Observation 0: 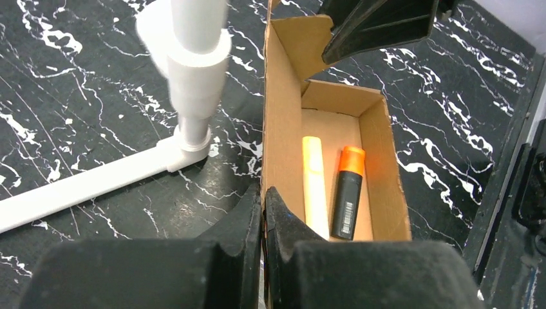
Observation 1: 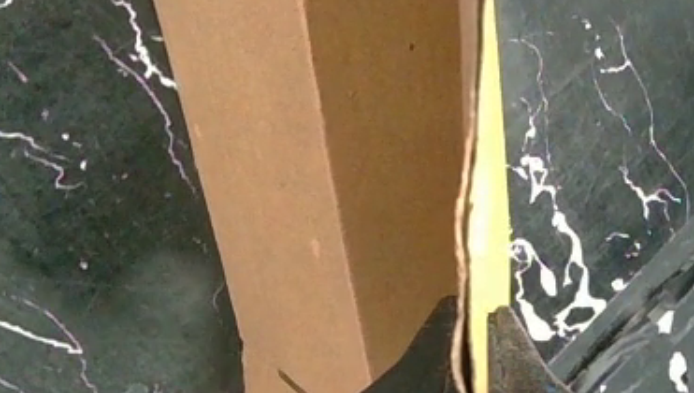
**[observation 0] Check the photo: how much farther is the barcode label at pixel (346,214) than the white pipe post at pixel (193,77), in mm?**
138 millimetres.

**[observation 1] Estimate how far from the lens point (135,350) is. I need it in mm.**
262 millimetres.

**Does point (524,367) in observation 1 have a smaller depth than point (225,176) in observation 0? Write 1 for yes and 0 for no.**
1

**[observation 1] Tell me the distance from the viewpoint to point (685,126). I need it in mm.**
349 millimetres.

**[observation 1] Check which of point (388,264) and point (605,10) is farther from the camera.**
Point (605,10).

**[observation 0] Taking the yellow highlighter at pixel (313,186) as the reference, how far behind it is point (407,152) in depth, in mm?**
78 millimetres.

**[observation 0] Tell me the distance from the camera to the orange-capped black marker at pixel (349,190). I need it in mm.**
292 millimetres.

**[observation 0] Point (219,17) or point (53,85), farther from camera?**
Point (53,85).

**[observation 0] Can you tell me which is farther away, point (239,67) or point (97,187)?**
Point (239,67).

